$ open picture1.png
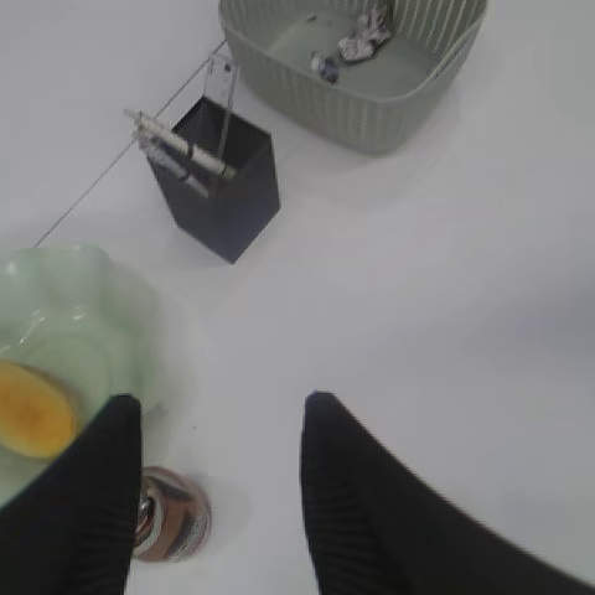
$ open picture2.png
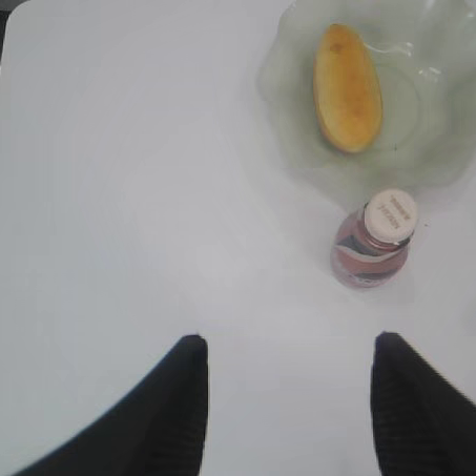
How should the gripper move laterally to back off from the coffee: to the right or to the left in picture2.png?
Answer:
Left.
